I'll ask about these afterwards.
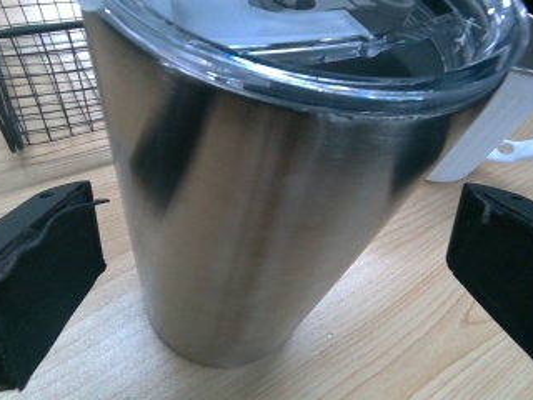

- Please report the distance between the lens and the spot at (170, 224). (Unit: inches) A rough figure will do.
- 3 inches.
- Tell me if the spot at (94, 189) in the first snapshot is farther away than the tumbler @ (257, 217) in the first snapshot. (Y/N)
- Y.
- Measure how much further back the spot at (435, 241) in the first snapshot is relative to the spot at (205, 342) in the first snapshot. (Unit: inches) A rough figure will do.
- 4 inches.
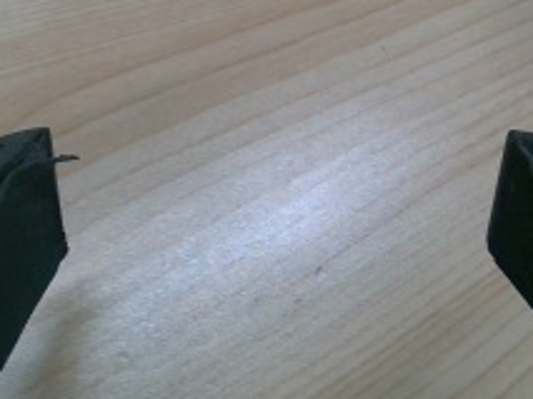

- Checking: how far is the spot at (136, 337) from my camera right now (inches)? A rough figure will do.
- 5 inches.
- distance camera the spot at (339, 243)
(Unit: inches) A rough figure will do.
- 6 inches.
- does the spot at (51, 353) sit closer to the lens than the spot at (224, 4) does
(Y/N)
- Y.
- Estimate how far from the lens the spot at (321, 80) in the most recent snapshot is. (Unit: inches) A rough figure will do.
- 7 inches.
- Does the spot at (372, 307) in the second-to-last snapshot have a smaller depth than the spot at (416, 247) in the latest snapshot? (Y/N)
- N.
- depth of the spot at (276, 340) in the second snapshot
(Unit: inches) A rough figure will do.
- 5 inches.
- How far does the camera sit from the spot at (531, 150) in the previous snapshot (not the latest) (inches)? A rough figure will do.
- 10 inches.
